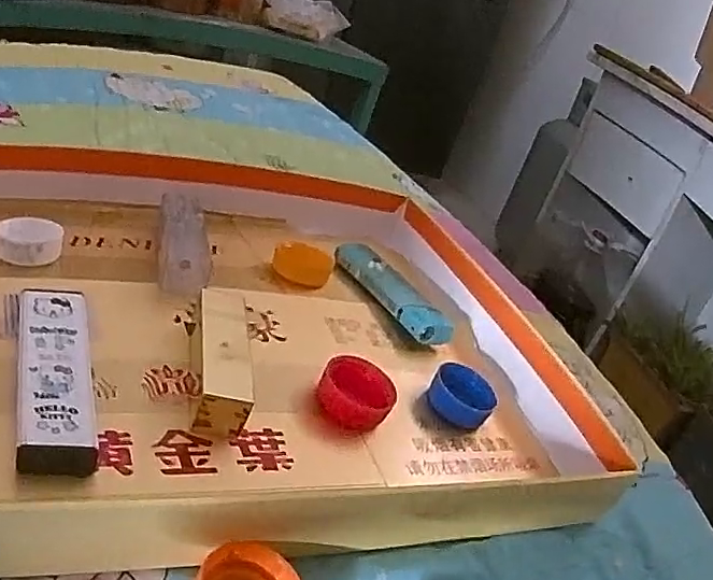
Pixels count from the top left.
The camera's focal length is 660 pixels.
**Report the depth value at point (x=607, y=184). Give it in inches. No need to be exact. Return JSON.**
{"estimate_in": 57}

**Work out how far point (x=598, y=248) is from the camera's viewpoint. Give it in inches. No need to be exact. Return JSON.**
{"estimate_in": 63}

**How far from the camera would you say point (x=382, y=260) is in inches? No need to be exact. Return JSON.**
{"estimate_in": 14}

**depth of point (x=201, y=569)
Give it in inches. No need to be exact. Return JSON.**
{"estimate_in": 6}

